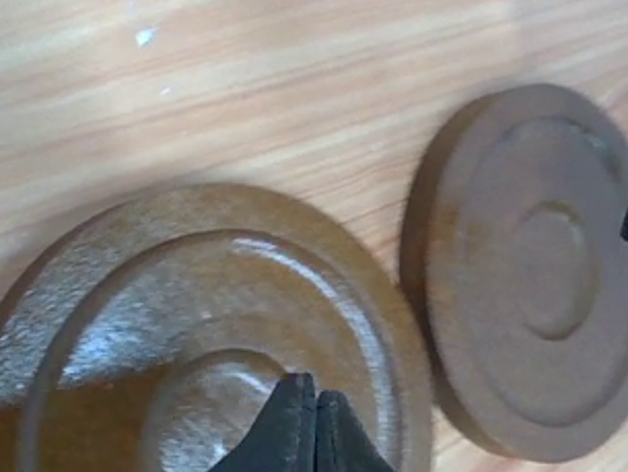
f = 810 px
Question: Going by depth from the camera, is the spot at pixel (517, 320) the nearer one relative to the spot at pixel (202, 229)?
Answer: No

Question: Is the spot at pixel (215, 38) set back farther from the camera than the spot at pixel (464, 423)?
Answer: No

Question: How far back from the lens is the spot at pixel (276, 244)? Tell me briefly.
Answer: Somewhere near 17.5 cm.

Question: Report the depth value at the spot at pixel (583, 314). Tell me briefly.
Answer: Roughly 24.1 cm from the viewpoint.

